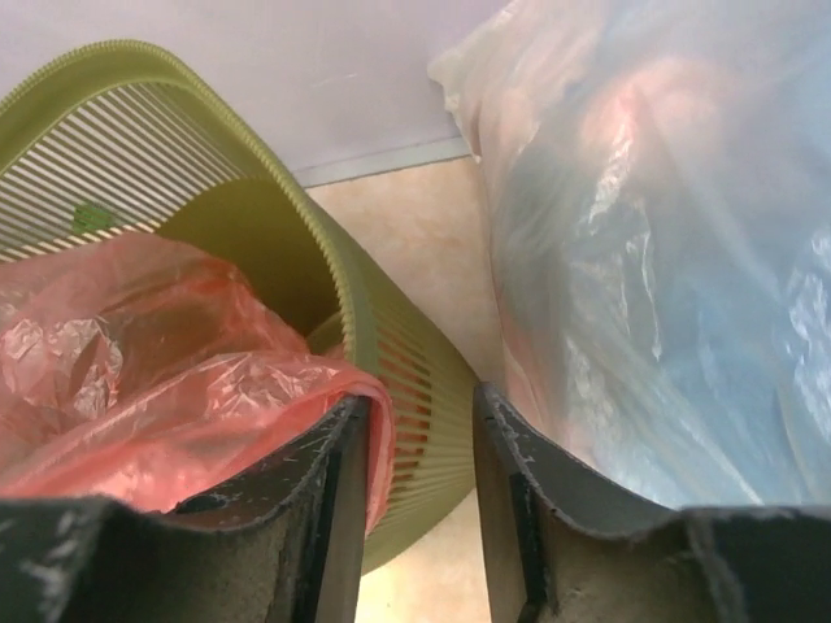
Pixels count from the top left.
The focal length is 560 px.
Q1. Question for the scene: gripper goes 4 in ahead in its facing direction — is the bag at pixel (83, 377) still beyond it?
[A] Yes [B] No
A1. B

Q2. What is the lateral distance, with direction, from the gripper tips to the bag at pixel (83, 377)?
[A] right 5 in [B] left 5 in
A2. B

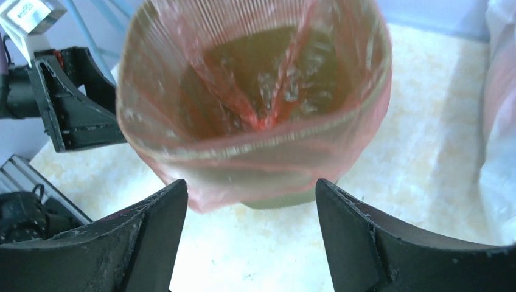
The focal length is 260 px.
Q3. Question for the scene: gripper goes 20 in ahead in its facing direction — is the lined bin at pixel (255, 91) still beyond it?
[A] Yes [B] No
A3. B

